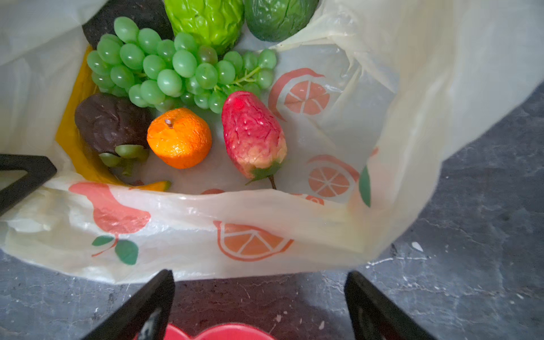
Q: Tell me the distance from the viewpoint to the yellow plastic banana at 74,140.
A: That's 0.175 m.
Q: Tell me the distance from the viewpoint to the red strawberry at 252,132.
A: That's 0.148 m.
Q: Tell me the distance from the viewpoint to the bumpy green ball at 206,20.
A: That's 0.164 m.
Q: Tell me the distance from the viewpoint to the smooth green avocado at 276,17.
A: That's 0.170 m.
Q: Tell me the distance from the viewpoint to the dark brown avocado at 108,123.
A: That's 0.165 m.
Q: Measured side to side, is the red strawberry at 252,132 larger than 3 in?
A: Nope
